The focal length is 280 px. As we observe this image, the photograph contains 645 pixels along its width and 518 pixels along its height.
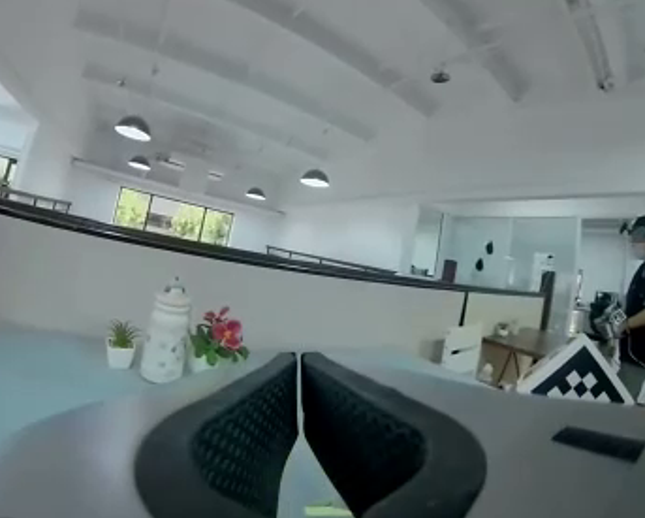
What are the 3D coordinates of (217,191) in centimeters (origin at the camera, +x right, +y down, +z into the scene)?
(-212.5, -134.2, 535.6)

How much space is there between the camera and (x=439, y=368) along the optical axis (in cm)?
97.3

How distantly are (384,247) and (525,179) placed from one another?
8.517 feet

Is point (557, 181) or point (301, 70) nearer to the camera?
point (557, 181)

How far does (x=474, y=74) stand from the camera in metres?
3.043

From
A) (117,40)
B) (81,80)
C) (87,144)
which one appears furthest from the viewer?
(87,144)

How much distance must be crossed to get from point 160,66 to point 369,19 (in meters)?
3.113

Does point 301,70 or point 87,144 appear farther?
point 87,144

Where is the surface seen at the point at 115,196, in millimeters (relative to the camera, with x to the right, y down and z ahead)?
(-4001, -1102, 4573)

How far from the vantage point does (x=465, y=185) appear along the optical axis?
13.018 feet

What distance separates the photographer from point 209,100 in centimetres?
422.3

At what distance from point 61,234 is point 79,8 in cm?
415.6

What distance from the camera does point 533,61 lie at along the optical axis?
2497 millimetres

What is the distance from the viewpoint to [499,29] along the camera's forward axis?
86.86 inches

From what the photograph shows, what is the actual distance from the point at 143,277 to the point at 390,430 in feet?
2.149

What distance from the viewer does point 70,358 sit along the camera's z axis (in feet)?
1.356

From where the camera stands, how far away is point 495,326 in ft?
5.542

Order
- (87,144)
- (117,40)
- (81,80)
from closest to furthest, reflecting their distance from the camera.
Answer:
(117,40) → (81,80) → (87,144)

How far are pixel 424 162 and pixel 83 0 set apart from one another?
5481 mm

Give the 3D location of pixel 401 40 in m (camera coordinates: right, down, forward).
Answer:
(1.018, -2.575, 2.772)

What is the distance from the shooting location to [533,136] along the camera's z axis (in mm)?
3181

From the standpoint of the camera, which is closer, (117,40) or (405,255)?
(117,40)

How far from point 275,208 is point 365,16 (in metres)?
4.110
